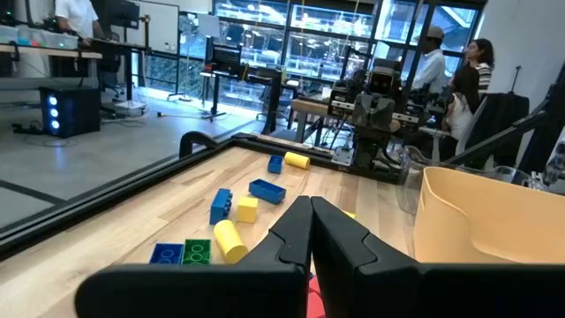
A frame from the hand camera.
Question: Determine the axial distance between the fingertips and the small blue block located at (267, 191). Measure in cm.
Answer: 31.2 cm ahead.

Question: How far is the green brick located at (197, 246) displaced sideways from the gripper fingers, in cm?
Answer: That's 10.4 cm to the left.

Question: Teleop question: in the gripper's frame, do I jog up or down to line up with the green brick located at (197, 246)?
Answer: For pointing at the green brick located at (197, 246), the required vertical shift in the end effector's frame is down.

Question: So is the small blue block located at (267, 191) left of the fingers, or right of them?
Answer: It's left for the small blue block located at (267, 191).

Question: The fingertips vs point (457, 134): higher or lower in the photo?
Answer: In the photo, the fingertips appear lower than point (457, 134).

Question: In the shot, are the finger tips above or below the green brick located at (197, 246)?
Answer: The finger tips appear above the green brick located at (197, 246) in the shot.

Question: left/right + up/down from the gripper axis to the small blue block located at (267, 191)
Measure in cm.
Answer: To line the gripper up with the small blue block located at (267, 191) in its own frame, it should move 3.8 cm to the left and 14.3 cm down.

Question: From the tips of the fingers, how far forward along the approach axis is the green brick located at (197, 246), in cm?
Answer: The green brick located at (197, 246): 15.8 cm.

